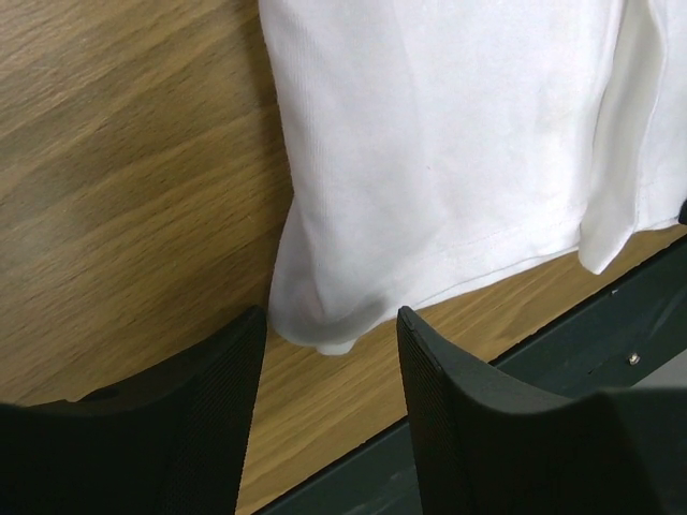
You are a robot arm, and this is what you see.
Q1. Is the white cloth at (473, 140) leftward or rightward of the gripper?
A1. Easy: right.

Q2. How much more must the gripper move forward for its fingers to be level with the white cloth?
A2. It's 4.4 cm.

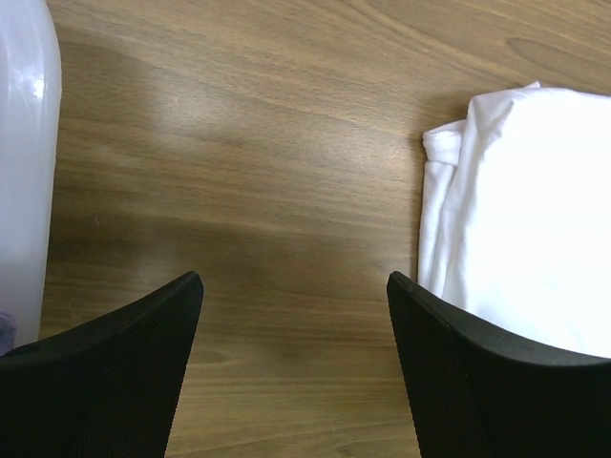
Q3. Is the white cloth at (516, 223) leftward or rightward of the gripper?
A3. Easy: right.

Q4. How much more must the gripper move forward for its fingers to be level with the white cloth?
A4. It's 7.0 cm.

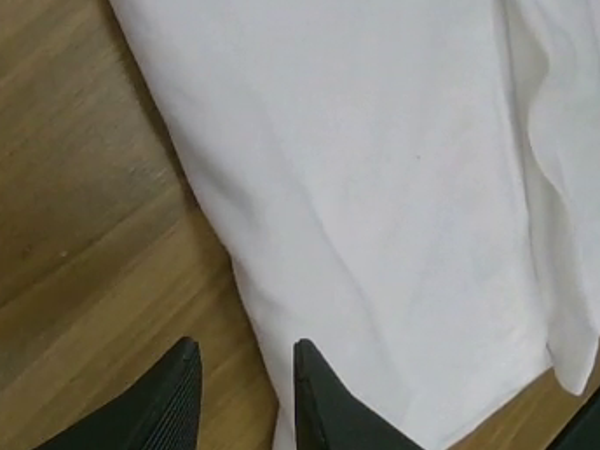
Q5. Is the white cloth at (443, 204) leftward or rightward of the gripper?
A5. Easy: right.

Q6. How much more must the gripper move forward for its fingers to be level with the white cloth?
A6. It's 8.6 cm.

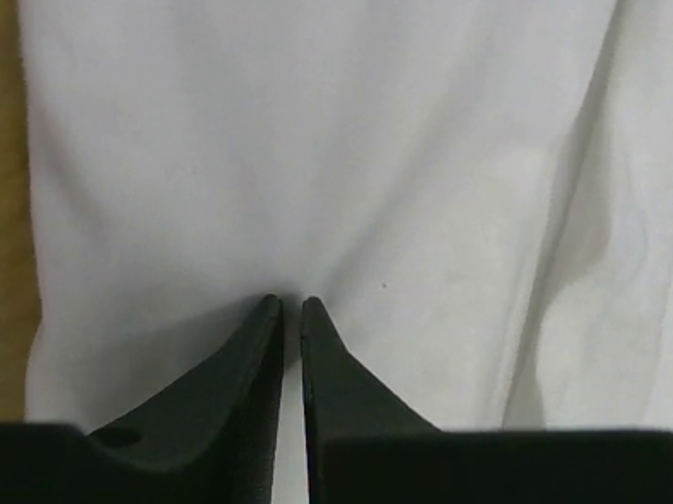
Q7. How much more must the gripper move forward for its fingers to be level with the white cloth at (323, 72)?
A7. It's 2.7 cm.

